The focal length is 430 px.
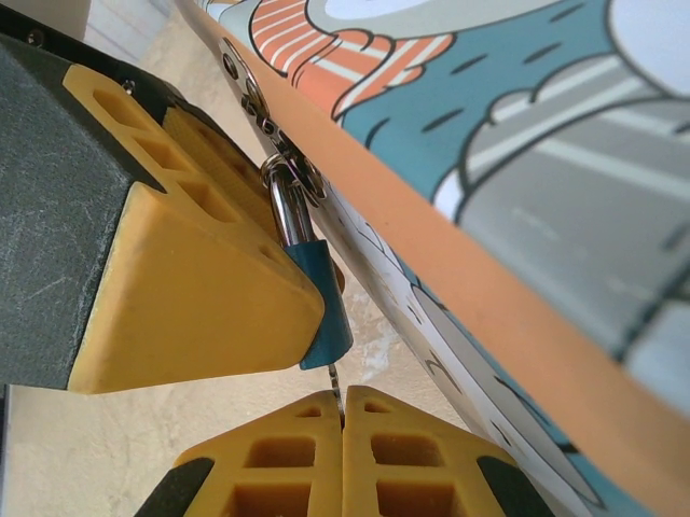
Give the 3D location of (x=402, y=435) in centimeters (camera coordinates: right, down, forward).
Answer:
(1.0, 3.1, 7.2)

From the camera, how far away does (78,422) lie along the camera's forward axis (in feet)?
0.961

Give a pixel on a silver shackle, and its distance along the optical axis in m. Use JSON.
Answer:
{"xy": [285, 207], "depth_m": 0.097}

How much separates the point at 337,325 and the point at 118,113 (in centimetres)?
6.1

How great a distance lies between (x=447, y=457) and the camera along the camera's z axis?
0.211 feet

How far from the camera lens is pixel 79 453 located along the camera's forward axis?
10.88 inches

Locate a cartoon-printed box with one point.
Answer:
(518, 162)

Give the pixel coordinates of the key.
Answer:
(335, 385)

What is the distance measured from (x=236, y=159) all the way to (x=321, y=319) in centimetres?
6.0

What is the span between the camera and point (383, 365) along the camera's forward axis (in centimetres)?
16.3

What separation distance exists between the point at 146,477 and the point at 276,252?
208 mm

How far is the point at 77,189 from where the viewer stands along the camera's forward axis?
0.209ft

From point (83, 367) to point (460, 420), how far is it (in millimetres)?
113

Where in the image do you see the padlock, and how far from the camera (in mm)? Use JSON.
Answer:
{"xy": [333, 312], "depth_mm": 90}

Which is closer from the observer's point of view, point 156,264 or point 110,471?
point 156,264

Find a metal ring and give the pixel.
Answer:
(305, 178)

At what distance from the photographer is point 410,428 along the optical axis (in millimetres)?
73

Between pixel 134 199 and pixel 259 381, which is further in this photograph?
pixel 259 381

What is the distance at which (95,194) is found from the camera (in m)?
0.063

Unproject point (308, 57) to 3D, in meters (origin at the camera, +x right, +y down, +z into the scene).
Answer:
(-0.006, -0.033, 0.070)

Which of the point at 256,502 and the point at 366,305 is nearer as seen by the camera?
the point at 256,502

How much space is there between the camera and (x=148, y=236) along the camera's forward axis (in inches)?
2.45
